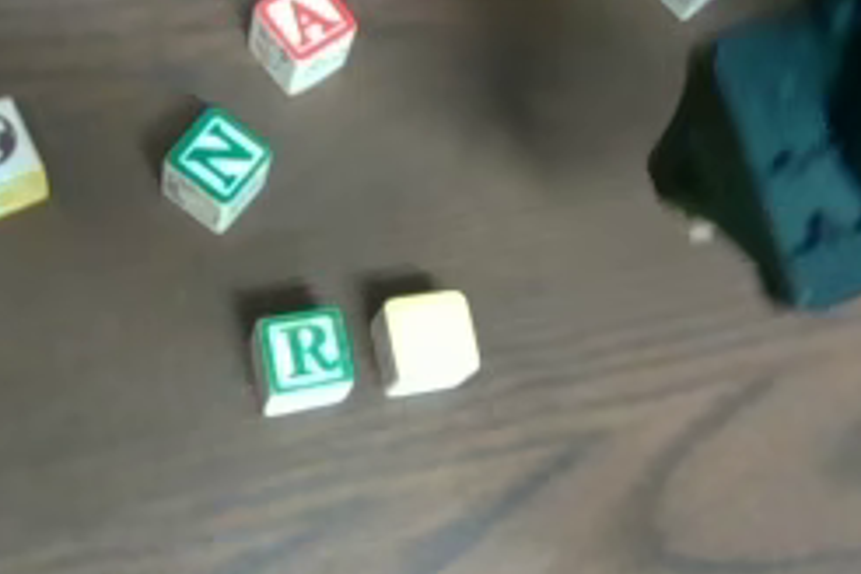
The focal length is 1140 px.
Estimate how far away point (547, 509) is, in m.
0.425
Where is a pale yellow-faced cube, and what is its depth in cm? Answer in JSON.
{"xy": [421, 327], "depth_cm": 40.5}
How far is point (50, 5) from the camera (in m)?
0.450
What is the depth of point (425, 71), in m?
0.471
